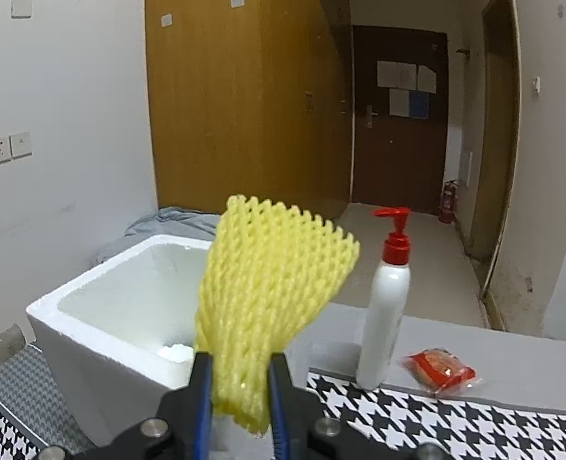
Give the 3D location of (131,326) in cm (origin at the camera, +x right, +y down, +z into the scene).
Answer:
(-14.9, 9.4, 30.3)

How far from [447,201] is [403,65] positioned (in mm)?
1523

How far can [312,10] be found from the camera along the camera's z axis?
1885 millimetres

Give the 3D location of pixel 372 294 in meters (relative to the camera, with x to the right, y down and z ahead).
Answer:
(0.089, 0.062, 0.326)

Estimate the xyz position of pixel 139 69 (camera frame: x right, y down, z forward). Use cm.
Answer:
(-64.4, -78.6, 139.5)

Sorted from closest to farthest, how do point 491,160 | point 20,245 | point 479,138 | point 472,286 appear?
point 20,245
point 472,286
point 491,160
point 479,138

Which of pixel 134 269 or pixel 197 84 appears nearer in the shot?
pixel 134 269

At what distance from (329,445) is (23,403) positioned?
1.356 feet

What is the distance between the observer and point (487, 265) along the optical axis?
92.52 inches

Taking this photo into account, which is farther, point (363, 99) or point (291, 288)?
point (363, 99)

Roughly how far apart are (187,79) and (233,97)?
0.813 ft

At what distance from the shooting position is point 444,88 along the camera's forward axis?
3152 millimetres

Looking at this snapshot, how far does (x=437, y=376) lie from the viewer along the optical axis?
0.339m

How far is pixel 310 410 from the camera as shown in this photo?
8.5 cm

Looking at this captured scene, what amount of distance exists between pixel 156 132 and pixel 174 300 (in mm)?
1409

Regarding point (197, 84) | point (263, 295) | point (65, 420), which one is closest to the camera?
point (263, 295)

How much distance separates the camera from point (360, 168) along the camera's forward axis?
3777mm

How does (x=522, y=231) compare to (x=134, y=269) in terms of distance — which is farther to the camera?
(x=522, y=231)

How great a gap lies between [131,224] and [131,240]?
0.150 meters

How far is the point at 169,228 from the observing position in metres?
1.487

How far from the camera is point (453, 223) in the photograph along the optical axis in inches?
132.02

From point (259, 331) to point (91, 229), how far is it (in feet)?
4.554

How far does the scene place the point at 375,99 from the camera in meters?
3.477
